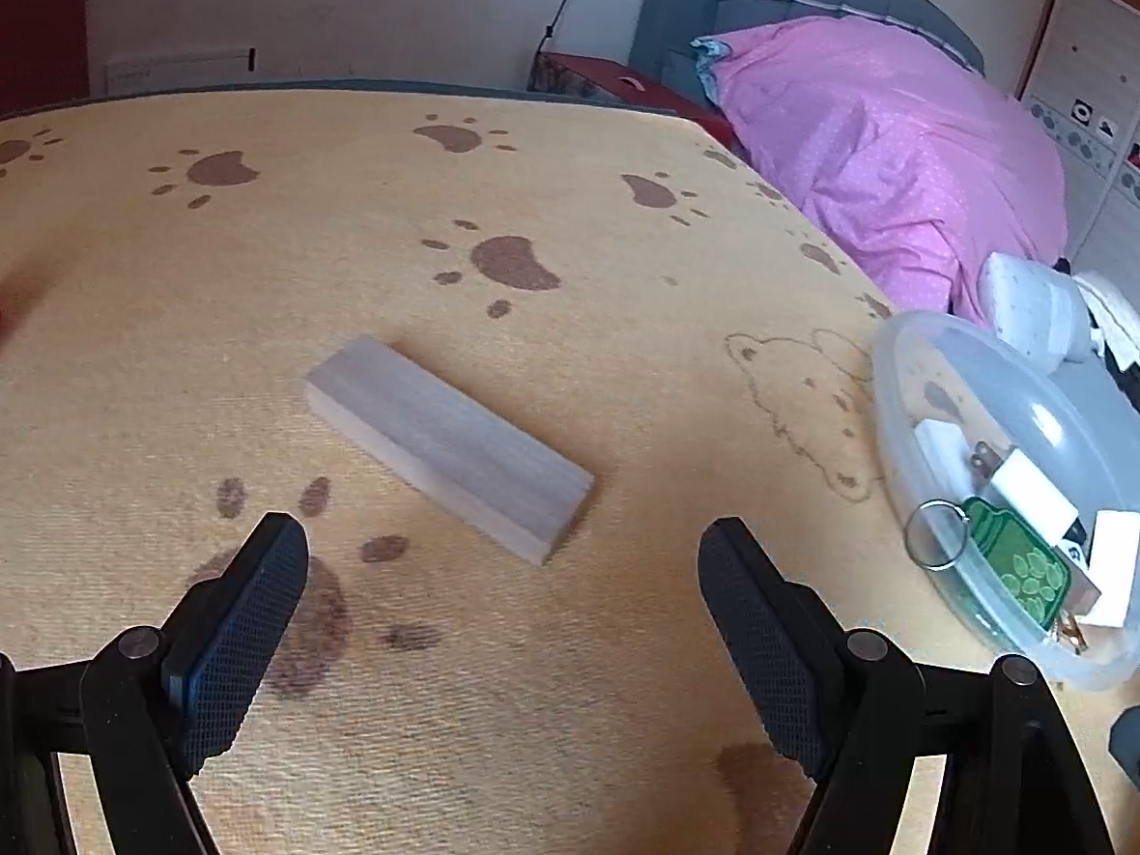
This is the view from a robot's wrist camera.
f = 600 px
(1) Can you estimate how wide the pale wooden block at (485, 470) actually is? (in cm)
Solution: 3.2 cm.
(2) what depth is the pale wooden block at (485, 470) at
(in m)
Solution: 0.168 m.
